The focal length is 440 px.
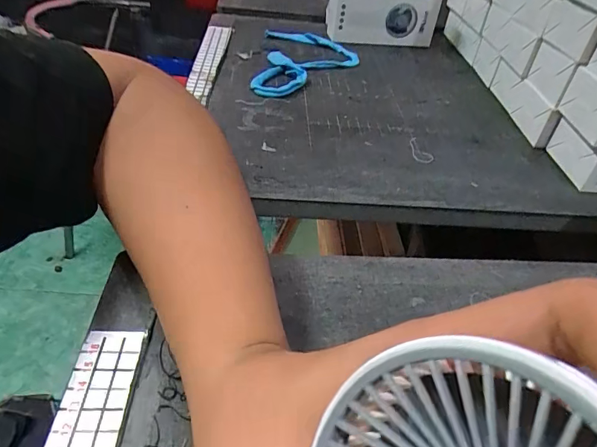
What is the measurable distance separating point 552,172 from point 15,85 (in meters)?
0.413

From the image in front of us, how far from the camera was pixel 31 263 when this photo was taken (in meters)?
1.371

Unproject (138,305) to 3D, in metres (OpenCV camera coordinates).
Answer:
(-0.090, 0.046, 0.251)

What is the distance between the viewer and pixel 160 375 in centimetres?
21.7

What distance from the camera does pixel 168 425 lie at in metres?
0.200

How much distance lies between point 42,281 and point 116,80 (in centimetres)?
128.2

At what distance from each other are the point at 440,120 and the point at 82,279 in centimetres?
124.0

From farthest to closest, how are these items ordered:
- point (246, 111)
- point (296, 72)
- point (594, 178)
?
point (296, 72)
point (246, 111)
point (594, 178)

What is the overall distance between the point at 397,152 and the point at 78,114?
0.849ft

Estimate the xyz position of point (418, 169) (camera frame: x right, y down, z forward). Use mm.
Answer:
(102, -46, 378)

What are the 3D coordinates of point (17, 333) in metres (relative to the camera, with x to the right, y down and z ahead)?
(-0.743, 0.290, 1.174)

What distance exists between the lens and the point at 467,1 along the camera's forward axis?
594mm

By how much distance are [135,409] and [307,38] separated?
1.787ft

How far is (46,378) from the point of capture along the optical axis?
1.093 metres

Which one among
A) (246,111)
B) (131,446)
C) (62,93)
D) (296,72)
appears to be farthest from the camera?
(296,72)

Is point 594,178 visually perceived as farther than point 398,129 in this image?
No

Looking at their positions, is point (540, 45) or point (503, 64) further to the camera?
point (503, 64)

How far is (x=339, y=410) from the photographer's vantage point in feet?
0.302

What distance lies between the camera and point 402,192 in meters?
0.354

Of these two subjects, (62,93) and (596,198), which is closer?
(62,93)

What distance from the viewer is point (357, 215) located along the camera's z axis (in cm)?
34.3

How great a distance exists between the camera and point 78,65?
0.856ft
